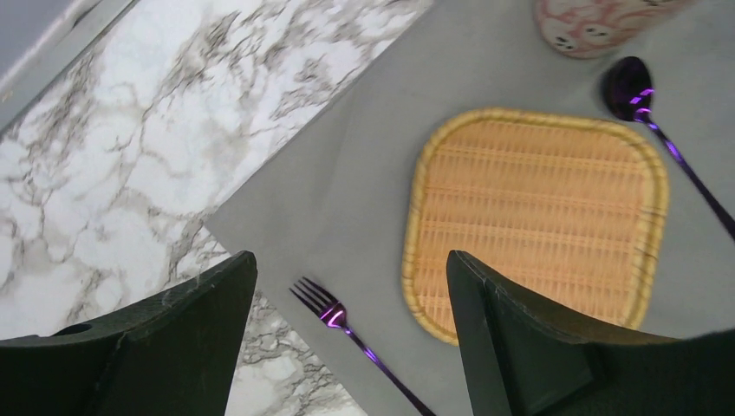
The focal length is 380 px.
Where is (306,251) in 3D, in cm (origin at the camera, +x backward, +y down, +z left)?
(-34.4, 3.6, 5.9)

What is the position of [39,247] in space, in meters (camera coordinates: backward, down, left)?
(-0.377, 0.036, 0.337)

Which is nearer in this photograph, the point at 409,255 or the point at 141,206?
the point at 409,255

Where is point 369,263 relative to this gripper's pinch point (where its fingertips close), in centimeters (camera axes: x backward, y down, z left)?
(-18.9, 2.7, -0.6)

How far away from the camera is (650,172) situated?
0.293 metres

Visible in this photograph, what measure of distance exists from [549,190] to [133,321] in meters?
0.310

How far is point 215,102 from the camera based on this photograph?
348mm

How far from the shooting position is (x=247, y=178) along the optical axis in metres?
0.351

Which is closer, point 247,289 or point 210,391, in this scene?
point 210,391

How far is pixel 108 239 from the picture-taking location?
0.369 metres

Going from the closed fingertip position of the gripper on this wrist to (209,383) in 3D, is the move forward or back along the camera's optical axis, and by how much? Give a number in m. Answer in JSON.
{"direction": "back", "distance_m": 0.045}

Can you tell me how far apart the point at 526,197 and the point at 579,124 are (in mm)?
69

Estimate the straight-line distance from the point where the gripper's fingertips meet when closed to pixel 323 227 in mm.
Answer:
194

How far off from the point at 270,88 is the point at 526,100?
225mm

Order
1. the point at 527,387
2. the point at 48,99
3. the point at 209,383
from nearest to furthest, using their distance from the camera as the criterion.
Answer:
the point at 527,387 < the point at 209,383 < the point at 48,99

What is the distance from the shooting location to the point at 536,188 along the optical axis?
0.314 metres

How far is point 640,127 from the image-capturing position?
30.9cm

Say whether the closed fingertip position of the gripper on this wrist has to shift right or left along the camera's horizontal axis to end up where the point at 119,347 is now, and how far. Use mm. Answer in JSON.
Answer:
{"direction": "left", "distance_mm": 38}

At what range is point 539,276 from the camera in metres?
0.321

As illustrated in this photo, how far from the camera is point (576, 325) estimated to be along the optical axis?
75 mm

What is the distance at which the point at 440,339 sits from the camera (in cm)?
31.8

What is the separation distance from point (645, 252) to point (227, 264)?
0.320 m

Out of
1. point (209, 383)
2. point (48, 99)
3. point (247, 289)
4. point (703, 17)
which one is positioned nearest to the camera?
point (209, 383)

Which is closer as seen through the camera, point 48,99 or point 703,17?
point 703,17

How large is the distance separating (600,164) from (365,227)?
201mm

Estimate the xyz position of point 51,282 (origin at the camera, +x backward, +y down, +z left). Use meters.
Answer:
(-0.379, 0.072, 0.326)
